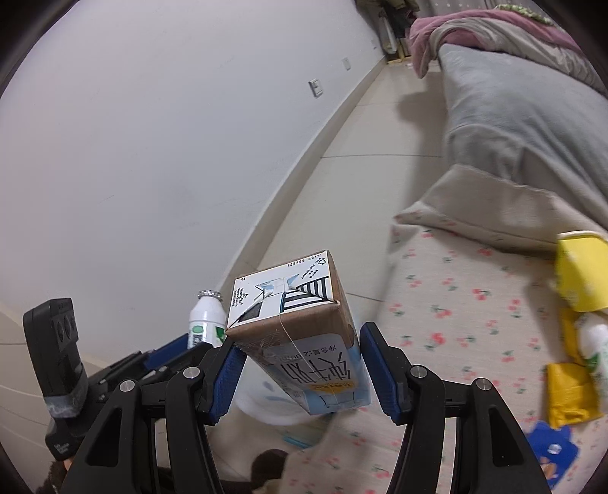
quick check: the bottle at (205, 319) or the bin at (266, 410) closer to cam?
The bottle.
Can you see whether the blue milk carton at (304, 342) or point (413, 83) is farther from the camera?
Point (413, 83).
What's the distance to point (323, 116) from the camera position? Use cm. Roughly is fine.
About 92 centimeters.
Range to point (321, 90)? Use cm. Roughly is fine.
About 87 centimeters.
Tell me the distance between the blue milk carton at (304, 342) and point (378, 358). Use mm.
About 30 millimeters.
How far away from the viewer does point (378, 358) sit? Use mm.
About 82 millimeters.
